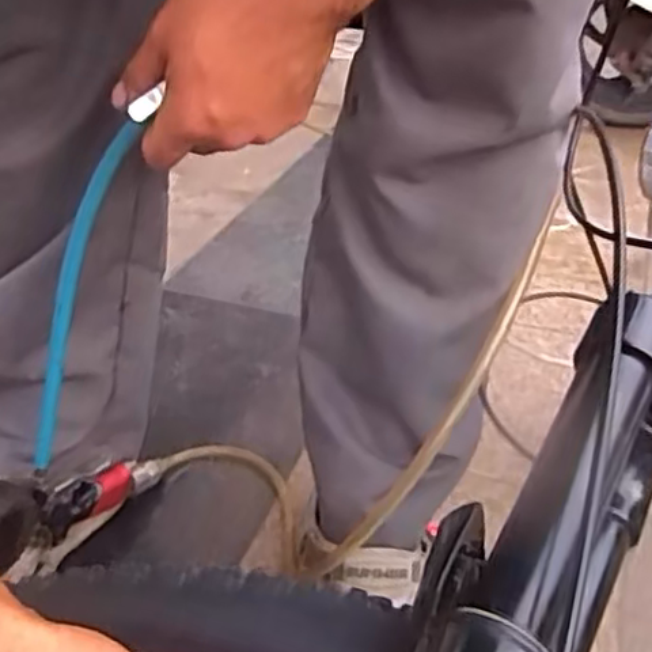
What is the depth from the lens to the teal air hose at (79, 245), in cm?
55.2
